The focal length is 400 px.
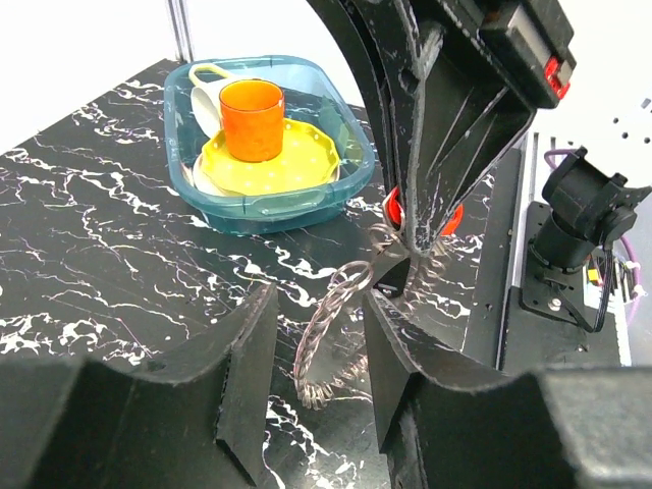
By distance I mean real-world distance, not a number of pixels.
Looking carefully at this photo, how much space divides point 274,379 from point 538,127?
638 mm

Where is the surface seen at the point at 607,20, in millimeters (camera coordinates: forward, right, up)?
(562, 400, 325)

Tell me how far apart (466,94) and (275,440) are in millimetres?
316

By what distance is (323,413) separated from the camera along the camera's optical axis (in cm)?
36.8

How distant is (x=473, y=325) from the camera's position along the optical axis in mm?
452

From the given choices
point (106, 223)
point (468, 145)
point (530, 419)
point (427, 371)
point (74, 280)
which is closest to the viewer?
point (530, 419)

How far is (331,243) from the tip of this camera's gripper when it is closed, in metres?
0.361

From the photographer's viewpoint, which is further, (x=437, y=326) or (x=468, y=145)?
(x=437, y=326)

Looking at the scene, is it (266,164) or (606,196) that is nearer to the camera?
(606,196)

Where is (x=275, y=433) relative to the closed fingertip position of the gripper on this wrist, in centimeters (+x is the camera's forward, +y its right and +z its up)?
(20.4, -4.5, -14.7)

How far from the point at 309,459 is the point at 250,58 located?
606mm

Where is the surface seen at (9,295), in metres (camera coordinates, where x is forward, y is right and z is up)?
(0.430, -0.348, -0.052)

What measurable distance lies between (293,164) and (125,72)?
0.440 meters

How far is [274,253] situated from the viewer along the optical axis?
1.618 feet

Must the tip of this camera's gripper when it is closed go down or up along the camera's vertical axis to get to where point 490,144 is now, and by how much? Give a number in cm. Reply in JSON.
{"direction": "up", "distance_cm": 6.6}

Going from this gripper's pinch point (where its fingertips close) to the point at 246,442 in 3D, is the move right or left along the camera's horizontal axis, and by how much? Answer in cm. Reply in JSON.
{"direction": "left", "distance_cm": 1.8}

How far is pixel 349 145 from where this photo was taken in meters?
0.551

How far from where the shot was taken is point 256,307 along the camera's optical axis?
0.118 m

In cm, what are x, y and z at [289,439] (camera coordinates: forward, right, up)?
(35.1, -3.3, -17.0)

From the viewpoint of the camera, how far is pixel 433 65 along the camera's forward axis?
15.4 cm

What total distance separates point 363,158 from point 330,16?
0.352 m

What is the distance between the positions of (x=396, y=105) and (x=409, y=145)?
0.052ft

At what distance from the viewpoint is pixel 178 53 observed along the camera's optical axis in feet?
2.789

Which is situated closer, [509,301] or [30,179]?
[509,301]

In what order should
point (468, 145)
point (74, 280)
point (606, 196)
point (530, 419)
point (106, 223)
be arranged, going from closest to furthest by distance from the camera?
point (530, 419) < point (468, 145) < point (606, 196) < point (74, 280) < point (106, 223)

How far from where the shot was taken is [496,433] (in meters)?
0.035

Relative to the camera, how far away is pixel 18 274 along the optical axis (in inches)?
17.69
